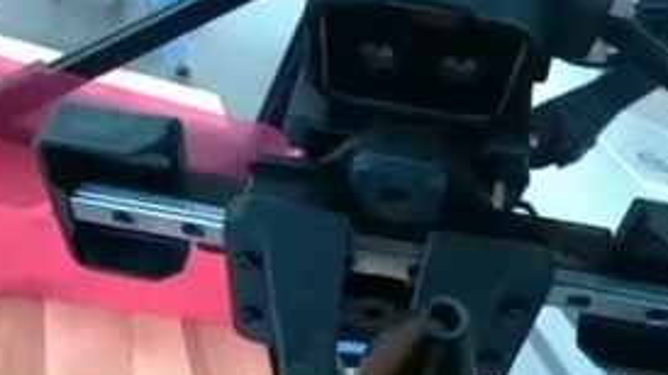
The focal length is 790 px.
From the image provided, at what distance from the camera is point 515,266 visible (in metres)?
0.197

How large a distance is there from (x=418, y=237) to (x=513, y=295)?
0.029 meters

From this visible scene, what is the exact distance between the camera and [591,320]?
221 millimetres

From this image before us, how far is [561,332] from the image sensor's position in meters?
2.811

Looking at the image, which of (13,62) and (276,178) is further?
(13,62)

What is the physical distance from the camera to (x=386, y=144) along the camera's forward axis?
0.201 m

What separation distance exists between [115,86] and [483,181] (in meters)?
0.480

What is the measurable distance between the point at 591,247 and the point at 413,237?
49 millimetres

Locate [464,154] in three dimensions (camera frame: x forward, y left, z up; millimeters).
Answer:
(205, -33, 8)

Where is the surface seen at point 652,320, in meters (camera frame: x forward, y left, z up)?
(0.215, -0.086, -0.036)

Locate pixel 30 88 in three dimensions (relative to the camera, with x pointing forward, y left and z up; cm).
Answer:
(59.0, 22.7, 7.3)

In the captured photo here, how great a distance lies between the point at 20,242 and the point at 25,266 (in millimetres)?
20

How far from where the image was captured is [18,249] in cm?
45.2

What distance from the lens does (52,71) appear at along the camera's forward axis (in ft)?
1.949

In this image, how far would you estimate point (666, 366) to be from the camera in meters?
0.218

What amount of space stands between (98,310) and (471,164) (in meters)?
0.352

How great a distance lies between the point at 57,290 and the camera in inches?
18.90

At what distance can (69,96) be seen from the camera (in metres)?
0.606

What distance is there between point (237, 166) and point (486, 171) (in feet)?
1.557
